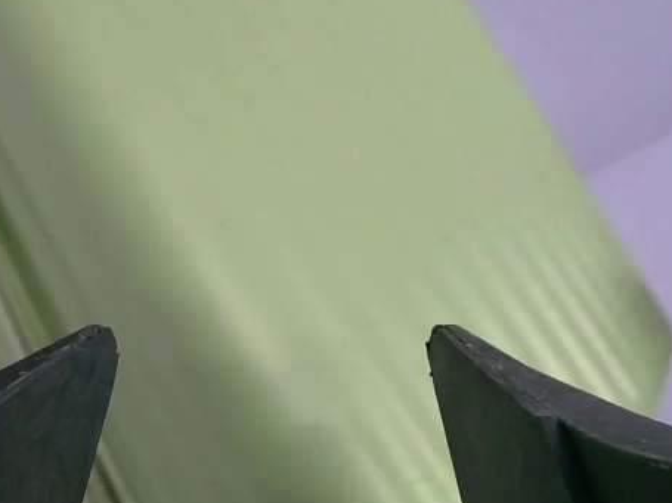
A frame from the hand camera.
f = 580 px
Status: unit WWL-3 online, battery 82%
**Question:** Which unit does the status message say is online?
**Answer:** WWL-3

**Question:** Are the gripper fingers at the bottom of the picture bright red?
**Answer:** No, they are dark grey or black.

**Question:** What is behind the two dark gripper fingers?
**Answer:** A large pale green surface with soft ridges is behind the gripper fingers.

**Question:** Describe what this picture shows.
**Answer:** A blurry close-up of a pale green, partly ridged surface against a light purple background, with two dark gripper fingers at the bottom corners.

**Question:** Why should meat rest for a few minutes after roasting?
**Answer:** So it keeps more of its juices.

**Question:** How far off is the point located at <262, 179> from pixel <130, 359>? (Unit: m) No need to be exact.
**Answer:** about 0.09 meters

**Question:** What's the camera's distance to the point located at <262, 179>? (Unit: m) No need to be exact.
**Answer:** about 0.23 meters

